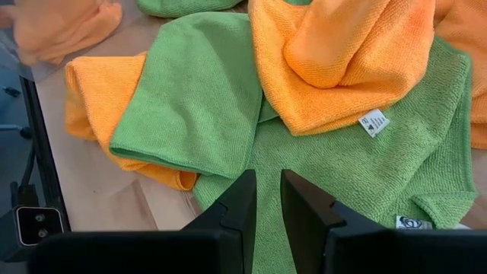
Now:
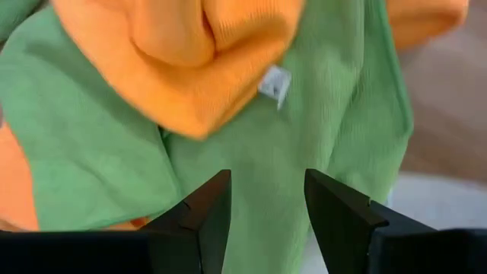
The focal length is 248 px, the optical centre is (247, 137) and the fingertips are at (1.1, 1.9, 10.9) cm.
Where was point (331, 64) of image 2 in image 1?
[420, 128]
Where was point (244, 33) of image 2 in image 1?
[373, 78]
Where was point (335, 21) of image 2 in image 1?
[432, 104]
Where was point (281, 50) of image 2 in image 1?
[391, 101]
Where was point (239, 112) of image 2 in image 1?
[333, 130]
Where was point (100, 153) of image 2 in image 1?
[203, 106]
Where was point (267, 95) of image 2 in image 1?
[363, 127]
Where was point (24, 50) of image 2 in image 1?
[194, 24]
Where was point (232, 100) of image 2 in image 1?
[338, 117]
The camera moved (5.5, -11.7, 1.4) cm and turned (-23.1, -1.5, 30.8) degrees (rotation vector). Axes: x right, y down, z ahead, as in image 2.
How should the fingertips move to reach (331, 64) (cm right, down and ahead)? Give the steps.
In image 1: (420, 128)
Lens distortion: small
Without the rotation = (420, 128) rotated by (23.1, 1.5, -30.8) degrees = (399, -91)
Disparity in y = -91 - 64 = -155 px
Pixels from centre = -91 - 137 = -228 px
Depth = (focal length * move down - pixels from centre * move ahead) / disparity = (248 * (-11.7) - (-228) * 1.4) / (-155) = (-2901.6 - (-319.2)) / (-155) = -2582.4 / (-155) = 16.7 cm
Right of the camera = (x - centre x) * depth / focal length = (331 - 247) * 16.7 / 248 = 5.7 cm
Down from the camera = (y - centre y) * depth / focal length = (64 - 137) * 16.7 / 248 = -4.9 cm
From the fingertips = (right, down, depth) - fingertips = (5.7, -4.9, 16.7) - (1.1, 1.9, 10.9) = (4.6, -6.8, 5.8) cm
Would closing now pinch that exact spot? no
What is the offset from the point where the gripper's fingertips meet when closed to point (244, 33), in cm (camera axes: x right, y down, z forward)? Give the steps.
In image 1: (373, 78)
Lens distortion: small
Without the rotation = (373, 78) rotated by (23.1, 1.5, -30.8) degrees = (324, -126)
Disparity in y = -126 - 33 = -159 px
Pixels from centre = -126 - 137 = -263 px
Depth = (focal length * move down - pixels from centre * move ahead) / disparity = (248 * (-11.7) - (-263) * 1.4) / (-159) = (-2901.6 - (-368.2)) / (-159) = -2533.4 / (-159) = 15.9 cm
Right of the camera = (x - centre x) * depth / focal length = (244 - 247) * 15.9 / 248 = -0.2 cm
Down from the camera = (y - centre y) * depth / focal length = (33 - 137) * 15.9 / 248 = -6.7 cm
From the fingertips = (right, down, depth) - fingertips = (-0.2, -6.7, 15.9) - (1.1, 1.9, 10.9) = (-1.3, -8.6, 5.0) cm
Would closing now pinch that exact spot? no
